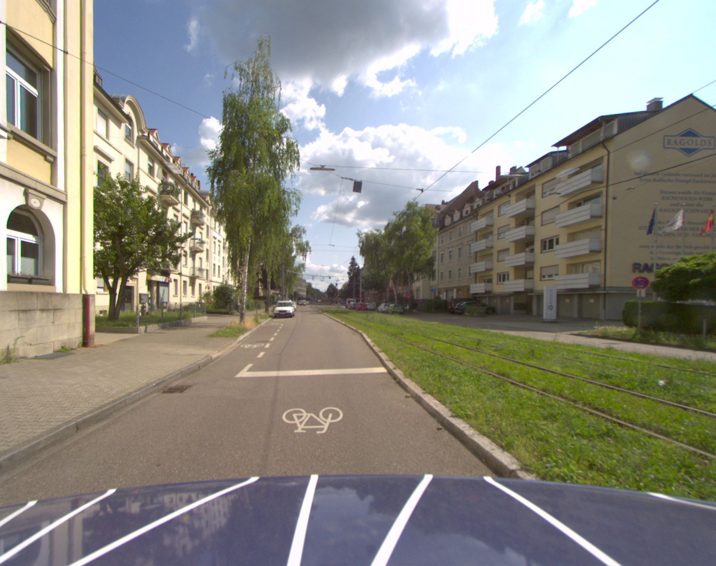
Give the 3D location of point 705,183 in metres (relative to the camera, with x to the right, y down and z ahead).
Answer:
(27.19, -7.69, 31.47)

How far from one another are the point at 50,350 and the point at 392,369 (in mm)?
8457

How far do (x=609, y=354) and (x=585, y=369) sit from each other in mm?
3842

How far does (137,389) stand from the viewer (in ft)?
18.5

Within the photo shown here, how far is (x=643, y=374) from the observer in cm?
807

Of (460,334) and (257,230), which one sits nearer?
(460,334)

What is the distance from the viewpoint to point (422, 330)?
1783 cm

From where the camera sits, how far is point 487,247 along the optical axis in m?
46.0

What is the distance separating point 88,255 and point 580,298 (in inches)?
1423

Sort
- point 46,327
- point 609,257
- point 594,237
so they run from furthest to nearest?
point 594,237, point 609,257, point 46,327

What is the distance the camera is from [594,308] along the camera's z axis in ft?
103

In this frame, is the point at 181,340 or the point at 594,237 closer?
the point at 181,340

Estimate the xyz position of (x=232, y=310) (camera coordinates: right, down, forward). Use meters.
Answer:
(-11.98, 2.61, 30.35)

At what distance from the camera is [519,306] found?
1623 inches

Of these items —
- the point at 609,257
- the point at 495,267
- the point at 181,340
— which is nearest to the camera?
the point at 181,340

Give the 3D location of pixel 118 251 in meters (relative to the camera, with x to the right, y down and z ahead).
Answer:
(-10.34, -1.35, 13.37)

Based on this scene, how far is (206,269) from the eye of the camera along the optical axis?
4233cm

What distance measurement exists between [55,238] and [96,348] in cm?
365

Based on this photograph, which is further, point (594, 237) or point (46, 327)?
point (594, 237)

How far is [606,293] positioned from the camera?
98.3ft

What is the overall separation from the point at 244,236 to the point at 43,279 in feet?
29.9

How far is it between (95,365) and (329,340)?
8.06 metres

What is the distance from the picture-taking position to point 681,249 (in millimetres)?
30860
